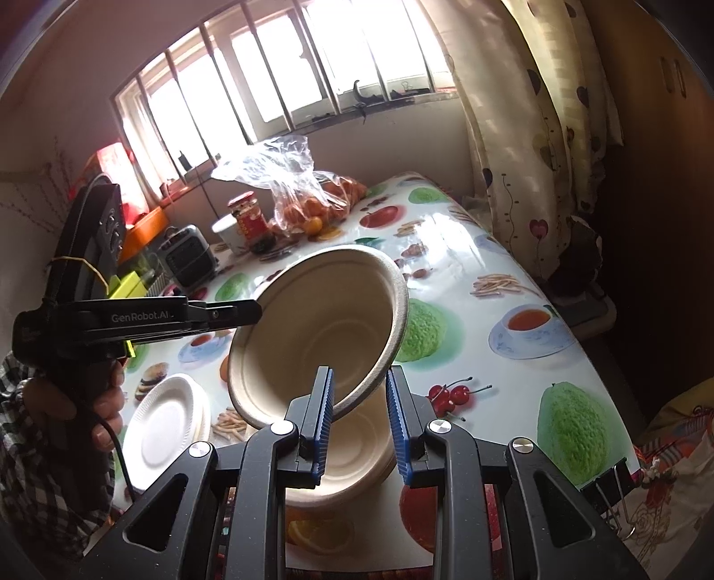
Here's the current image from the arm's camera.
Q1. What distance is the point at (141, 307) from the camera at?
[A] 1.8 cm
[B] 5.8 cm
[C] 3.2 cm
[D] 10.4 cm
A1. D

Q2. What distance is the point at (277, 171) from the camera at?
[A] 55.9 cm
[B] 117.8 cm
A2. A

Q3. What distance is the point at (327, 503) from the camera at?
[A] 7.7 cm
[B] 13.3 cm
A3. B

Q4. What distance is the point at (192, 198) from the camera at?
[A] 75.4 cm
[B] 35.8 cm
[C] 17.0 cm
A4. A

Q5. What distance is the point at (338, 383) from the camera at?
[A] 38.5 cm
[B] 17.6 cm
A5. B

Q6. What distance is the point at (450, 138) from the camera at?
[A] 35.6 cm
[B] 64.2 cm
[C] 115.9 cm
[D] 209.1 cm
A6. B

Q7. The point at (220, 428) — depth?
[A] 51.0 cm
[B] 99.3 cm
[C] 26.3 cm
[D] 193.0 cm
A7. C

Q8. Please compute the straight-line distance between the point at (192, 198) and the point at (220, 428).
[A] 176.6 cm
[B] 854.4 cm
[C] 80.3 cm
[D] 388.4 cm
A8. C

